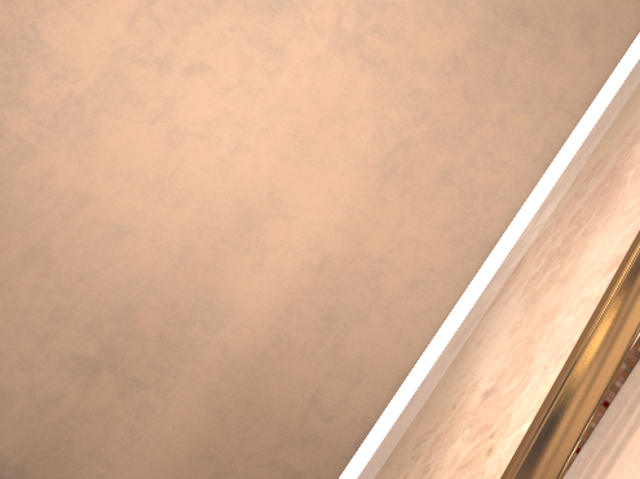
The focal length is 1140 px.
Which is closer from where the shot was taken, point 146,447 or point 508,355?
point 508,355

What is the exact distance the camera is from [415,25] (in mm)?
6333

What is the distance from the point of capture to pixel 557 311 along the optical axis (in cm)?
415

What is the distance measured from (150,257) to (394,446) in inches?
63.5

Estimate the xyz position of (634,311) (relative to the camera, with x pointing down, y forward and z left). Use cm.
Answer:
(17, 270, -75)

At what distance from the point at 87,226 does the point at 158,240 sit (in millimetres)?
369

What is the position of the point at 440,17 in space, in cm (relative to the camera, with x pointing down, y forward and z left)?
(-119, 636, -65)

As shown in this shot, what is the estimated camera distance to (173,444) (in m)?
5.78

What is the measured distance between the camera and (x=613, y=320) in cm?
268

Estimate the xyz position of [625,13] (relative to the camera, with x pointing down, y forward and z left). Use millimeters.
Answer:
(-1240, 6490, -1691)

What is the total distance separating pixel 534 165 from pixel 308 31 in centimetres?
142

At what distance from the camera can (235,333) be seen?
5.92 m

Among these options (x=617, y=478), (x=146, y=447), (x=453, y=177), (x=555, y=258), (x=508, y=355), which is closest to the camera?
(x=617, y=478)

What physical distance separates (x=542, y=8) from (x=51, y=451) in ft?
11.7

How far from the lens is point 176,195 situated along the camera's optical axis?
6.01 m

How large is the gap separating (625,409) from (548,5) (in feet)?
13.0

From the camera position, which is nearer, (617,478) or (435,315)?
(617,478)

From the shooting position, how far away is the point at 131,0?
6167 mm

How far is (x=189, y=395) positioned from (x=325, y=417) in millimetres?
715

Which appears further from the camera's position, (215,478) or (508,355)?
(215,478)

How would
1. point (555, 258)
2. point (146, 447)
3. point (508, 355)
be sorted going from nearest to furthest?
point (508, 355) < point (555, 258) < point (146, 447)

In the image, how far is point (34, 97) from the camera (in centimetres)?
601

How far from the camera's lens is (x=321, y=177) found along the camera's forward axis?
241 inches
